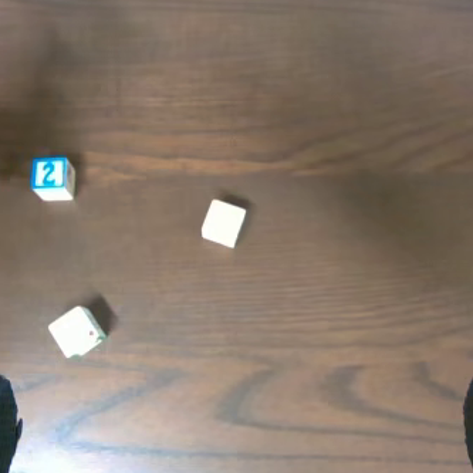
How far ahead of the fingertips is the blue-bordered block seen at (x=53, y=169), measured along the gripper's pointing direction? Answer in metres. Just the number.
0.322

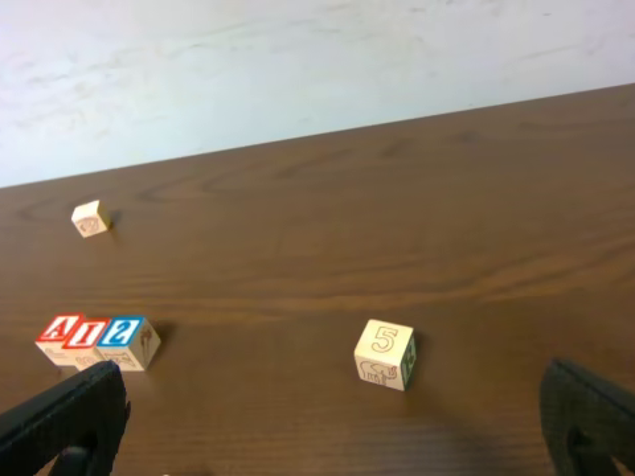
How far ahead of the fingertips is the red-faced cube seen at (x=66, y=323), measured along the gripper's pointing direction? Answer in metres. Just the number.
0.213

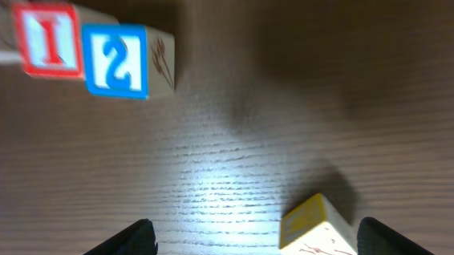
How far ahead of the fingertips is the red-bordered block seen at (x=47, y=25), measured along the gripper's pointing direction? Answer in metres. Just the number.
0.049

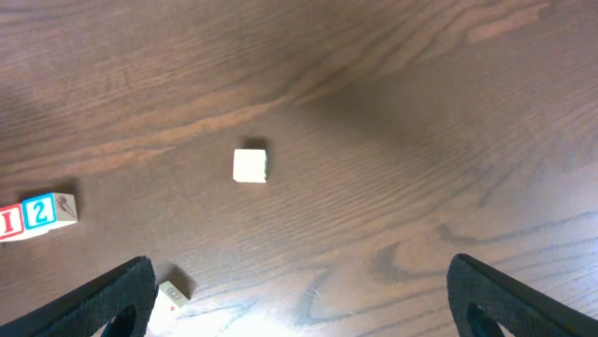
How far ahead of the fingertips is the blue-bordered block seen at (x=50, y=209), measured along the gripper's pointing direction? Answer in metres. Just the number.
0.170

